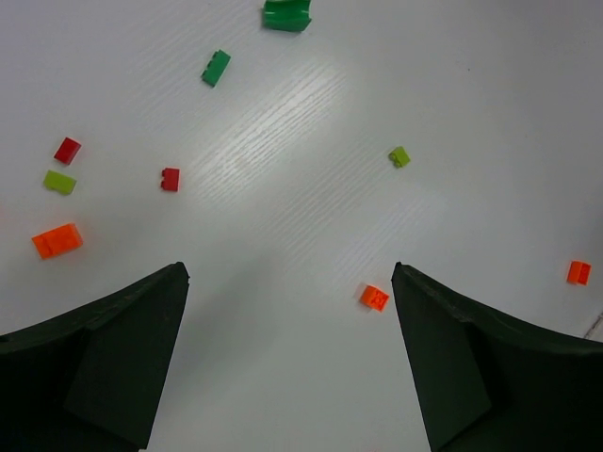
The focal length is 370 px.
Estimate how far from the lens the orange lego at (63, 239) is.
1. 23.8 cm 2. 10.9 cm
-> 1
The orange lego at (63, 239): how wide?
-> 1.6 cm.
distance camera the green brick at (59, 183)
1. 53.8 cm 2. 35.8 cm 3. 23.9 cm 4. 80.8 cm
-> 3
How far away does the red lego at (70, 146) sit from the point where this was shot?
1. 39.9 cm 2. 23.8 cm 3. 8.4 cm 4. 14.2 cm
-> 2
